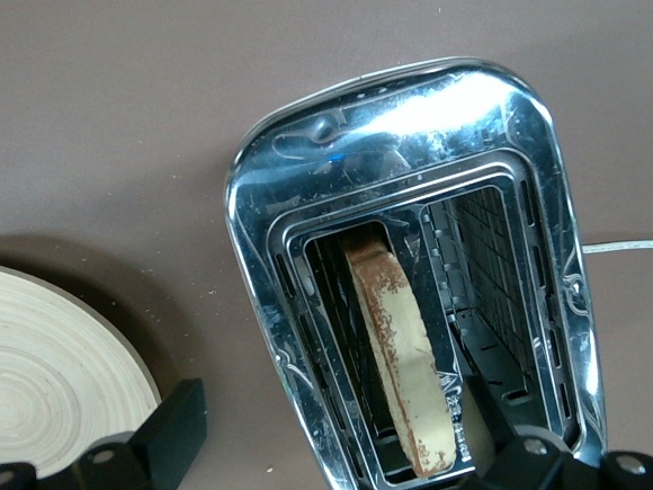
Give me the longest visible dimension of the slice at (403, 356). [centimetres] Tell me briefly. Roughly 10.4 cm at its longest.
